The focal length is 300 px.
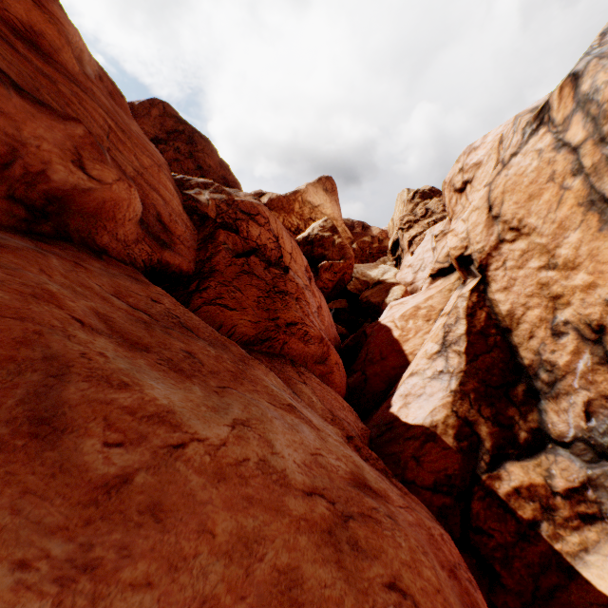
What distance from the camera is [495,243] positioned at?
13.5 meters

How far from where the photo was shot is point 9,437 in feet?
11.1

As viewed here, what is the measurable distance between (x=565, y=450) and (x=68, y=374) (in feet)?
48.9

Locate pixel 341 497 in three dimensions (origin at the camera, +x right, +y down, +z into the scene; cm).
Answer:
(70, 363, 570)

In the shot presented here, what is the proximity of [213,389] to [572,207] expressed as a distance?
42.3 ft

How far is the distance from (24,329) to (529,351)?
15.4 m

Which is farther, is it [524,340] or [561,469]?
[524,340]

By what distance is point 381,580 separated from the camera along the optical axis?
4.57 m

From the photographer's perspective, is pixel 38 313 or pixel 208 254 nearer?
pixel 38 313

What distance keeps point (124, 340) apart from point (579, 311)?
13757 millimetres

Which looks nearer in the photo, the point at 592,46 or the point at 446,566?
the point at 446,566

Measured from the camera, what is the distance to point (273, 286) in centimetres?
1777

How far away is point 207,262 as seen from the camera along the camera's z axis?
16.8 meters

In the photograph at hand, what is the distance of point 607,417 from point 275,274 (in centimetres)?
1626

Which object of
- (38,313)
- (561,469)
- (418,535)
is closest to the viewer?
(38,313)

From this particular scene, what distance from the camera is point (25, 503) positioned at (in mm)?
2965

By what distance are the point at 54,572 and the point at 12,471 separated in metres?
1.09

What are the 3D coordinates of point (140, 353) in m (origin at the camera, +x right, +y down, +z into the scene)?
(-3.19, 0.97, 5.93)

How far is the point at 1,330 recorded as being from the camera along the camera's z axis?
4379mm

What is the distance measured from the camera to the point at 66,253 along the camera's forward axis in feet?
27.5

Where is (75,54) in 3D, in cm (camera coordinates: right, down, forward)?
(-1198, -1307, 1594)

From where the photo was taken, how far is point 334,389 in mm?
14797

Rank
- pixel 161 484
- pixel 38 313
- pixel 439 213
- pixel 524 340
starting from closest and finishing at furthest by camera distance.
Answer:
pixel 161 484 → pixel 38 313 → pixel 524 340 → pixel 439 213
